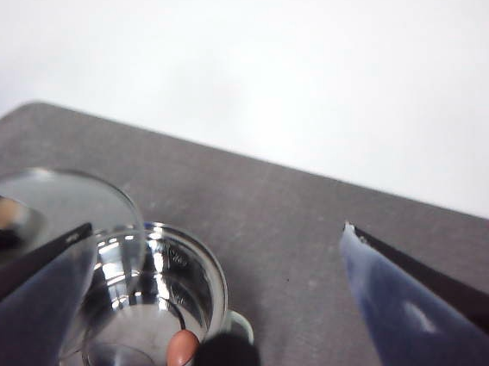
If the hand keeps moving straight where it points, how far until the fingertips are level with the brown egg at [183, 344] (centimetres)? 23.6 centimetres
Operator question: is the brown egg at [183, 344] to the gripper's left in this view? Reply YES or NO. YES
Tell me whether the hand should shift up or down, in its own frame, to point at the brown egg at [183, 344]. down
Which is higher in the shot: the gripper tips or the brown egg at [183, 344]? the gripper tips
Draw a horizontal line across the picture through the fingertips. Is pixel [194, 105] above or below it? above
